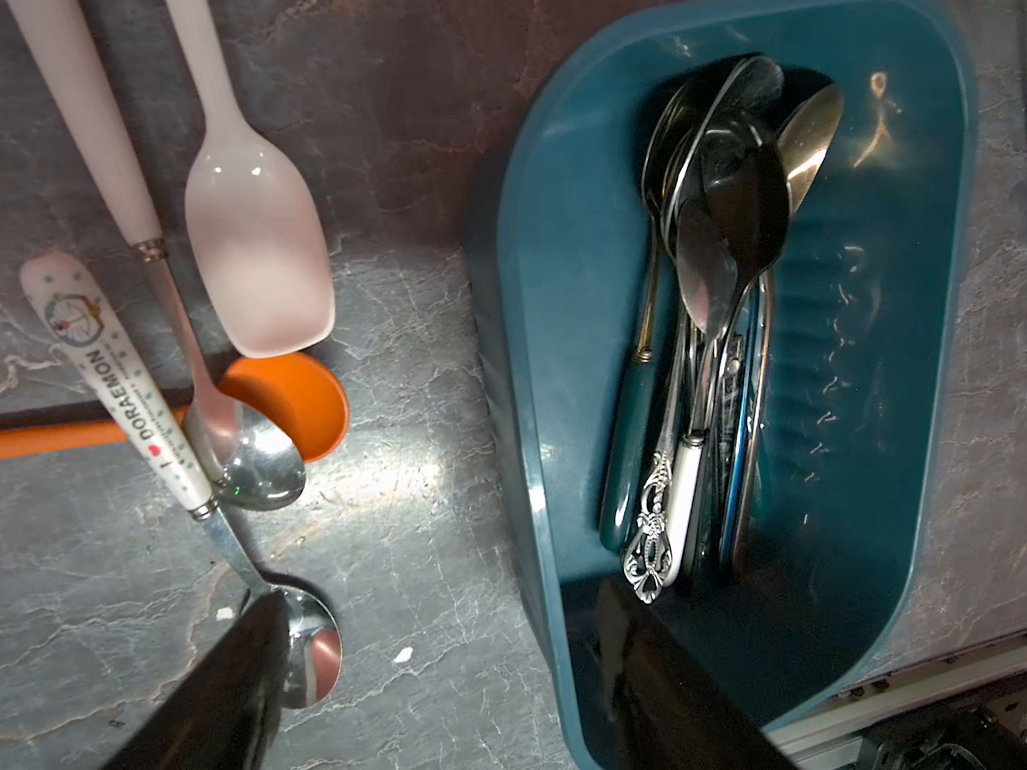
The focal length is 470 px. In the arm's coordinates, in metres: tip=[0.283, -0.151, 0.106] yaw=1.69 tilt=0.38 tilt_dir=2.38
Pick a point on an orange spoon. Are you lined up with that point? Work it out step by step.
Orange spoon: pixel (288, 403)
Going straight down, the gripper lands at: (374, 429)
Offset right in the picture ≈ -0.030 m
Offset up in the picture ≈ 0.018 m
Picture right, in the arm's axes = (cos(yaw), sin(yaw)) = (cos(1.69), sin(1.69)) = (-0.119, 0.993)
Picture up, in the arm's axes = (-sin(yaw), cos(yaw)) = (-0.993, -0.119)
Move = offset right × picture right + offset up × picture up = -0.030 × (-0.119, 0.993) + 0.018 × (-0.993, -0.119) = (-0.014, -0.032) m
Target = tip + move = (0.283, -0.151) + (-0.014, -0.032) = (0.269, -0.183) m
Length of the move = √((-0.014)² + (-0.032)²) = 0.035 m
Lined up (within 0.02 m)? 0.035 ≥ 0.02, so no
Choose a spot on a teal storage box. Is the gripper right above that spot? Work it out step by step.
Teal storage box: pixel (512, 309)
Going straight down, the gripper lands at: (374, 429)
Offset right in the picture ≈ 0.026 m
Offset up in the picture ≈ 0.053 m
Picture right, in the arm's axes = (cos(yaw), sin(yaw)) = (cos(1.69), sin(1.69)) = (-0.119, 0.993)
Picture up, in the arm's axes = (-sin(yaw), cos(yaw)) = (-0.993, -0.119)
Move = offset right × picture right + offset up × picture up = 0.026 × (-0.119, 0.993) + 0.053 × (-0.993, -0.119) = (-0.056, 0.020) m
Target = tip + move = (0.283, -0.151) + (-0.056, 0.020) = (0.227, -0.131) m
Length of the move = √((-0.056)² + 0.020²) = 0.059 m
Lined up (within 0.02 m)? 0.059 ≥ 0.02, so no
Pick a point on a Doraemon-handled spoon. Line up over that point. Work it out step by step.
Doraemon-handled spoon: pixel (120, 380)
Going straight down, the gripper lands at: (374, 429)
Offset right in the picture ≈ -0.074 m
Offset up in the picture ≈ 0.032 m
Picture right, in the arm's axes = (cos(yaw), sin(yaw)) = (cos(1.69), sin(1.69)) = (-0.119, 0.993)
Picture up, in the arm's axes = (-sin(yaw), cos(yaw)) = (-0.993, -0.119)
Move = offset right × picture right + offset up × picture up = -0.074 × (-0.119, 0.993) + 0.032 × (-0.993, -0.119) = (-0.023, -0.077) m
Target = tip + move = (0.283, -0.151) + (-0.023, -0.077) = (0.260, -0.228) m
Length of the move = √((-0.023)² + (-0.077)²) = 0.080 m
Lined up before the move (within 0.02 m)? 0.080 ≥ 0.02, so no
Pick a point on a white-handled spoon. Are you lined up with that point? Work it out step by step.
White-handled spoon: pixel (70, 75)
Going straight down, the gripper lands at: (374, 429)
Offset right in the picture ≈ -0.078 m
Offset up in the picture ≈ 0.108 m
Picture right, in the arm's axes = (cos(yaw), sin(yaw)) = (cos(1.69), sin(1.69)) = (-0.119, 0.993)
Picture up, in the arm's axes = (-sin(yaw), cos(yaw)) = (-0.993, -0.119)
Move = offset right × picture right + offset up × picture up = -0.078 × (-0.119, 0.993) + 0.108 × (-0.993, -0.119) = (-0.098, -0.090) m
Target = tip + move = (0.283, -0.151) + (-0.098, -0.090) = (0.185, -0.241) m
Length of the move = √((-0.098)² + (-0.090)²) = 0.133 m
Lined up (within 0.02 m)? 0.133 ≥ 0.02, so no
